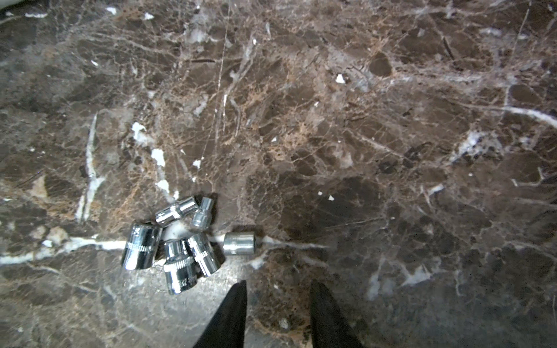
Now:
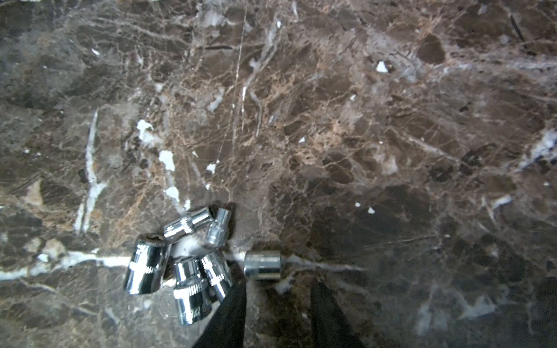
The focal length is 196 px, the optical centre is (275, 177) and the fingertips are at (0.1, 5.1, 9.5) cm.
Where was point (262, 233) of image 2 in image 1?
[240, 218]
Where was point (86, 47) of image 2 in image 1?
[86, 59]
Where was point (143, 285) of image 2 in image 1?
[138, 261]
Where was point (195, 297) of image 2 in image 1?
[182, 271]
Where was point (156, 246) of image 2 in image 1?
[149, 228]
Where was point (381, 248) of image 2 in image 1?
[339, 229]
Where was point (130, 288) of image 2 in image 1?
[126, 264]
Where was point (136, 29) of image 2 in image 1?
[131, 44]
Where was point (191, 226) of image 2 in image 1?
[179, 212]
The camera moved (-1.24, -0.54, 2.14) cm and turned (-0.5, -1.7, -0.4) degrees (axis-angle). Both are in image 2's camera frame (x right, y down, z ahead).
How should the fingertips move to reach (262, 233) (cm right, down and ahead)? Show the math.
In image 1: (240, 218)
Lens distortion: small
With the camera's turn undone = (240, 218) rotated by (0.5, 1.7, 0.4) degrees = (246, 216)
Shift in y = 216 - 233 = -17 px
Pixels from centre = 216 - 177 = 39 px
Depth = (focal length * move down - pixels from centre * move ahead) / shift = (196 * (-0.54) - 39 * 2.14) / (-17) = (-105.84 - 83.46) / (-17) = -189.3 / (-17) = 11.1 cm
Right of the camera ≈ -0.8 cm
Down from the camera ≈ 3.0 cm
Offset = (right, down, depth) - fingertips = (-0.8, 3.0, 11.1) - (0.1, 5.1, 9.5) = (-0.9, -2.1, 1.6) cm
If I closed now, would that point be between the fingertips? no
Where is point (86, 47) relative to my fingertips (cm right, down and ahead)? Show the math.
In image 1: (86, 59)
Lens distortion: small
With the camera's turn undone = (86, 59) rotated by (0.5, 1.7, 0.4) degrees = (97, 59)
Shift in y = 59 - 47 = 12 px
Pixels from centre = 59 - 177 = -118 px
Depth = (focal length * move down - pixels from centre * move ahead) / shift = (196 * (-0.54) - (-118) * 2.14) / 12 = (-105.84 - (-252.52)) / 12 = 146.68 / 12 = 12.2 cm
Right of the camera ≈ -11.8 cm
Down from the camera ≈ -7.6 cm
Offset = (right, down, depth) - fingertips = (-11.8, -7.6, 12.2) - (0.1, 5.1, 9.5) = (-11.9, -12.7, 2.7) cm
If I closed now, would that point be between the fingertips? no
